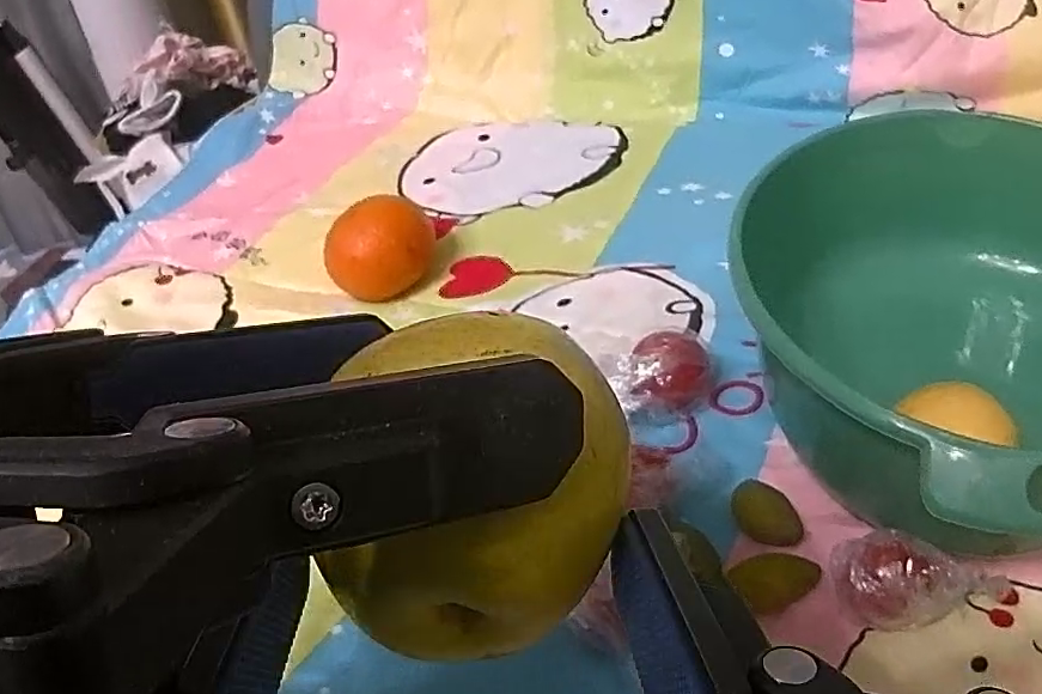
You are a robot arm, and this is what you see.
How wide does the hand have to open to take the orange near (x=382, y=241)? 6.3 centimetres.
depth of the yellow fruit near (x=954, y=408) 19.2 centimetres.
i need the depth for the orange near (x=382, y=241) 40.4 centimetres.
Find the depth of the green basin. 30.7 centimetres.
